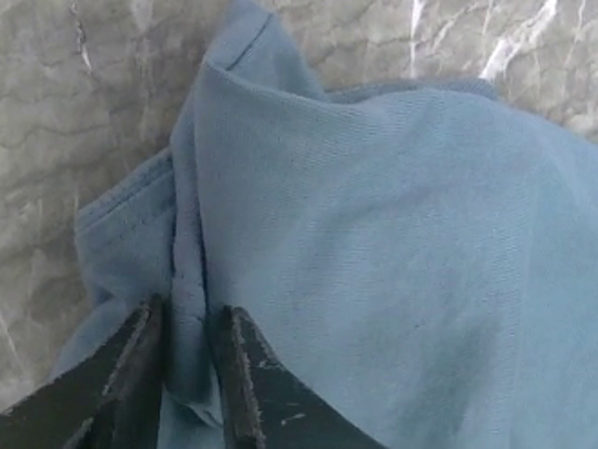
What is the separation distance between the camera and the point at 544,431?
0.727 ft

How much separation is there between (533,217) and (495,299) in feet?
0.078

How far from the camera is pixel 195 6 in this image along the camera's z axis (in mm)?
165

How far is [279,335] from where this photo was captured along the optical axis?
0.526ft

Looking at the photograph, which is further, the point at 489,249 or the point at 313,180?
the point at 489,249

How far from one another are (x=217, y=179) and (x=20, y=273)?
5.0 centimetres

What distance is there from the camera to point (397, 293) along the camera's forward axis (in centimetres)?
17.1

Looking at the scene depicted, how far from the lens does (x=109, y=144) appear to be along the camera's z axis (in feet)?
0.525

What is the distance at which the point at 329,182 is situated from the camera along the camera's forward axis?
15.9cm

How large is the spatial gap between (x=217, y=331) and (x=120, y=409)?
0.062m

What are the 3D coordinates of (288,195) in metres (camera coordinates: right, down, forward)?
(-0.003, -0.006, 0.155)

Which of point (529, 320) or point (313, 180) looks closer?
point (313, 180)

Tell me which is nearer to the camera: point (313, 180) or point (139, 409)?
point (139, 409)

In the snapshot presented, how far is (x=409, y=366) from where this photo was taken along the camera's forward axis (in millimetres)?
175

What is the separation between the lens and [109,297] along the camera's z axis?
6.20 inches

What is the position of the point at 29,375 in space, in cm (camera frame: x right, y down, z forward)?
(-6.2, 3.5, 15.9)

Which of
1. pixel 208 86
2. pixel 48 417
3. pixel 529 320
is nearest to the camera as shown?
pixel 48 417

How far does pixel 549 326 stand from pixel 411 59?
0.085 metres

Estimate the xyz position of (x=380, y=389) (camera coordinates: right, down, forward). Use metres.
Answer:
(0.019, 0.040, 0.174)

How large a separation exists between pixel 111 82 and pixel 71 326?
57 mm

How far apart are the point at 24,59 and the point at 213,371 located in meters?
0.080

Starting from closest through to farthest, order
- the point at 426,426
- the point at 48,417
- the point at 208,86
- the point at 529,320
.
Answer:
the point at 48,417, the point at 208,86, the point at 426,426, the point at 529,320

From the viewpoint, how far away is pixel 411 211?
0.169 meters
